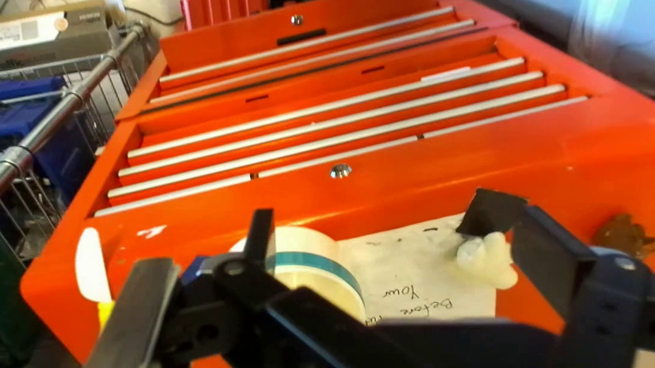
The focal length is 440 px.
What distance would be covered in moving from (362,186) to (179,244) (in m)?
0.172

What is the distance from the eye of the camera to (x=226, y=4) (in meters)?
1.020

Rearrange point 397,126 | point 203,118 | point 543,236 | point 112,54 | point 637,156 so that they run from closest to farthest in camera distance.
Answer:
point 543,236 < point 637,156 < point 397,126 < point 203,118 < point 112,54

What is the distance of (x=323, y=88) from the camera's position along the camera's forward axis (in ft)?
2.128

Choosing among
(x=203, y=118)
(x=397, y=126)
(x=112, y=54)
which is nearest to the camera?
(x=397, y=126)

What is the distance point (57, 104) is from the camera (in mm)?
752

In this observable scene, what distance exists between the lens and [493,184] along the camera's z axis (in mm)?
384

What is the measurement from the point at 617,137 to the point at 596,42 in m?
0.322

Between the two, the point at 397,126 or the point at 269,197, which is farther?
the point at 397,126

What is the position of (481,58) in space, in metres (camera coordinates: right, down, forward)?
(0.219, -0.179, 0.625)

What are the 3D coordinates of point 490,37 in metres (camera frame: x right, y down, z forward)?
(0.233, -0.209, 0.629)

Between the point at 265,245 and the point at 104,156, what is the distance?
0.528 meters

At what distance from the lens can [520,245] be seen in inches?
6.21

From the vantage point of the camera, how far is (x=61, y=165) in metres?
0.686

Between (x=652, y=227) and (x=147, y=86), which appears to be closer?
(x=652, y=227)

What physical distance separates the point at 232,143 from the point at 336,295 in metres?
0.301

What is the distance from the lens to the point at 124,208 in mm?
469

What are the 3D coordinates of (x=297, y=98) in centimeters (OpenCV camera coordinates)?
(-4.5, -12.7, 64.9)

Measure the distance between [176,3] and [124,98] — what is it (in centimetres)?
37.0

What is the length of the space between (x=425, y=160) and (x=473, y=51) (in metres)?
0.302

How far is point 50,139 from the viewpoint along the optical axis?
65.4 cm

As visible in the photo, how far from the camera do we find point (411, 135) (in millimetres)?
477

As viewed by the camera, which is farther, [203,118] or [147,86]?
[147,86]
